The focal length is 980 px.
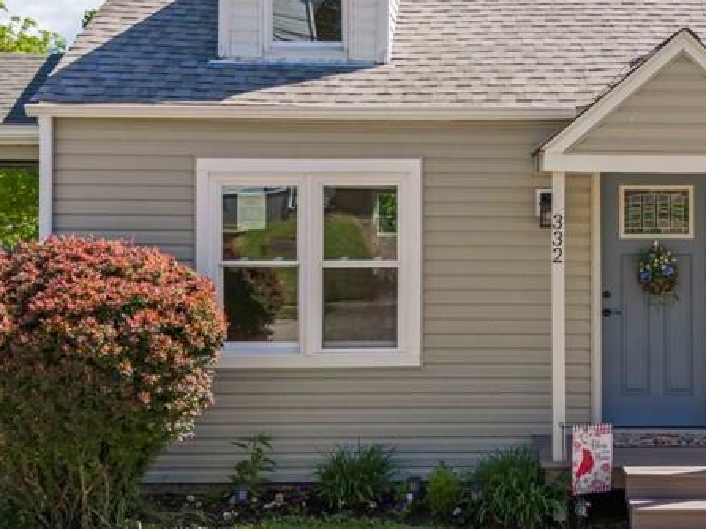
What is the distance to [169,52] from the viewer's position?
891 centimetres

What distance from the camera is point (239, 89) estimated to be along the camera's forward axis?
27.7 ft

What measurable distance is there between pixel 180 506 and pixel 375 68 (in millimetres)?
3973

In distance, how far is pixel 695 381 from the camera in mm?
8192

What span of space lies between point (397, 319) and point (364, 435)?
3.26 ft

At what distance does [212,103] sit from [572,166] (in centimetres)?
302

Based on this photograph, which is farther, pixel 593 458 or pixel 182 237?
pixel 182 237

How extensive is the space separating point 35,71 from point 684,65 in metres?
6.53

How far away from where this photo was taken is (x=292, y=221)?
8.40m

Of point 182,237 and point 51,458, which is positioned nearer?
point 51,458

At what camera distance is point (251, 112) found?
8151mm

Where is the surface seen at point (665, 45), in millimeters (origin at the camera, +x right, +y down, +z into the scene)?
(2372, -1672, 7110)

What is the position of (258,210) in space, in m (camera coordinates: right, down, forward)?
(-0.77, -0.46, 8.41)

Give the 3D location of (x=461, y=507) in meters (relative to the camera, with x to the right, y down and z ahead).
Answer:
(0.86, 1.87, 7.63)

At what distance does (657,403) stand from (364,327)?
261 centimetres

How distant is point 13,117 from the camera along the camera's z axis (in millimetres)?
9111

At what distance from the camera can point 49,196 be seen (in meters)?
8.50

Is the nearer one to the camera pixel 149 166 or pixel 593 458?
pixel 593 458

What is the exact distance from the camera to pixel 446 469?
7853 mm

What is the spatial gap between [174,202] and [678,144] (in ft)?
13.6

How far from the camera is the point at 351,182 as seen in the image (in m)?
8.28
